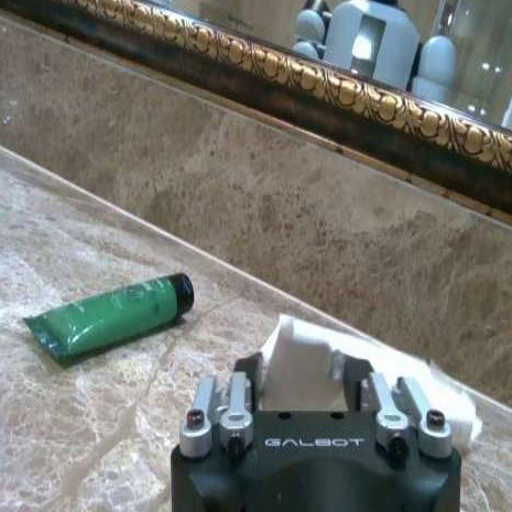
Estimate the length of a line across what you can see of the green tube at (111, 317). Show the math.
Real span ≈ 10.3 cm
Edge pixels: (39, 343), (193, 289)
Apparent span = sqrt((193 - 39)^2 + (343 - 289)^2) = 163 px
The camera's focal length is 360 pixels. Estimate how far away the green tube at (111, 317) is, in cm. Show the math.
Depth = focal length * real span / apparent span = 360 * 10.3 / 163 = 22.7 cm
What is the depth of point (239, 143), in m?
0.381
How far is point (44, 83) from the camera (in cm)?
44.8
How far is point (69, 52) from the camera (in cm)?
43.2
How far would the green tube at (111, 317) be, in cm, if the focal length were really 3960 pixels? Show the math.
Depth = focal length * real span / apparent span = 3960 * 10.3 / 163 = 250.2 cm
